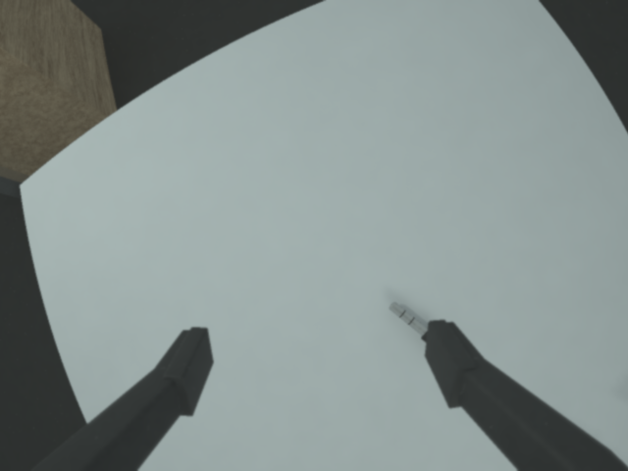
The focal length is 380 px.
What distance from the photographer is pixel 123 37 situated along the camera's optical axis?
1.446 metres

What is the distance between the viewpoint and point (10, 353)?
135.9 centimetres

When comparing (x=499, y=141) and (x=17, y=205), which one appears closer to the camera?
(x=499, y=141)

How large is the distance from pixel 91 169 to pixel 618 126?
1.484 feet

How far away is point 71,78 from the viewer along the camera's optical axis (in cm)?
109.1

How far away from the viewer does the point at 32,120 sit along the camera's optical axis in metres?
1.066

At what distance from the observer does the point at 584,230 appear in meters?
0.232

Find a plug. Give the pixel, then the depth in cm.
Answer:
[409,320], 23.6 cm

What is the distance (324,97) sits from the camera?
0.887 ft

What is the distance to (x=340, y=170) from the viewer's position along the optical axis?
0.262m

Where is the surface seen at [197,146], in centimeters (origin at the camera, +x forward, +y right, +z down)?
(28.1, -9.0, -6.9)

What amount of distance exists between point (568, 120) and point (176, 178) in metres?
0.311

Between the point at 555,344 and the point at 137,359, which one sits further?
the point at 137,359

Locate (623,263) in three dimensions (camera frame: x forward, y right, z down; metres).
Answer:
(0.223, 0.236, 0.021)

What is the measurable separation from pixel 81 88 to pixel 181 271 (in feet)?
4.225

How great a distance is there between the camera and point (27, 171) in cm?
129.5
